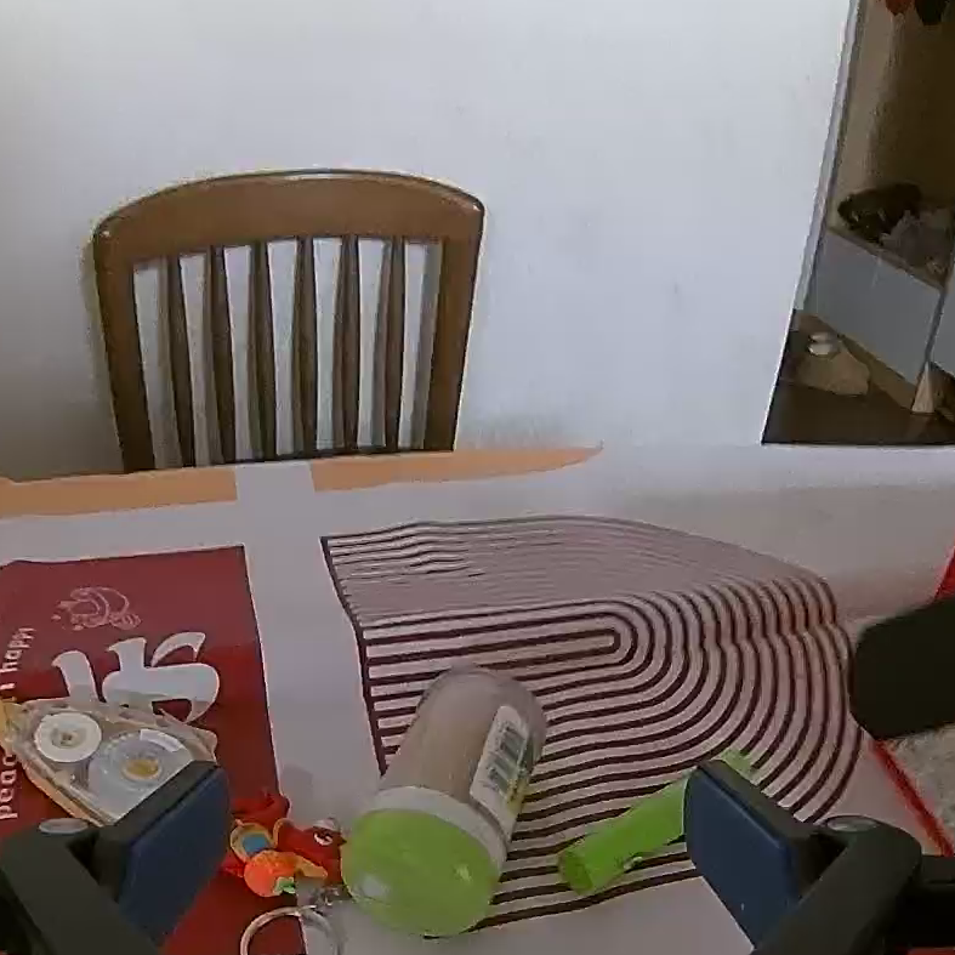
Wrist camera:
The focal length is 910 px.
estimated depth of the green-lidded jar near (424, 853)	24.3 cm
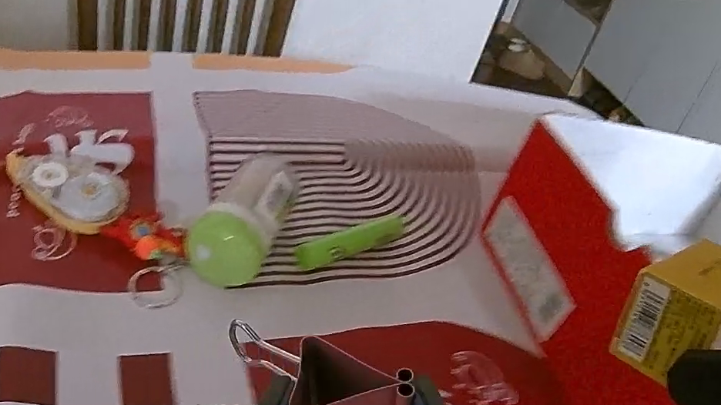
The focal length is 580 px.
estimated depth of the red-sided box near (594, 199)	31.8 cm
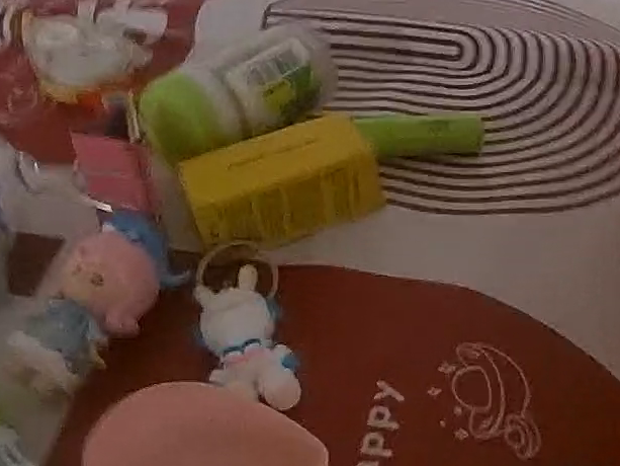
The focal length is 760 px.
estimated depth of the yellow box near (277, 187)	27.0 cm
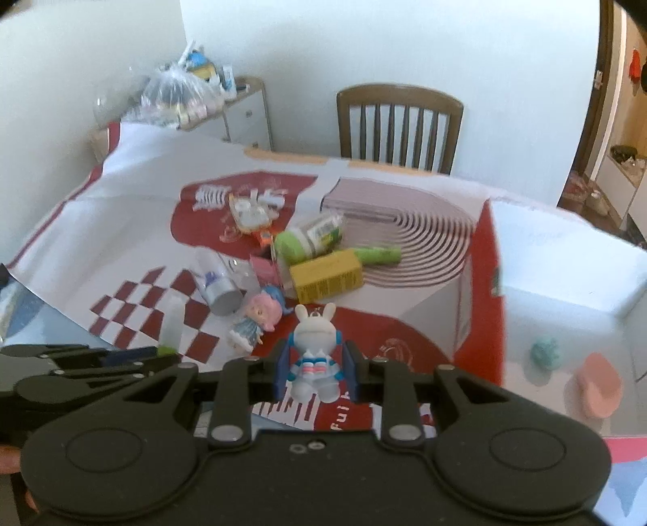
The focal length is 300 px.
estimated depth of the pink-haired doll	28.3 cm
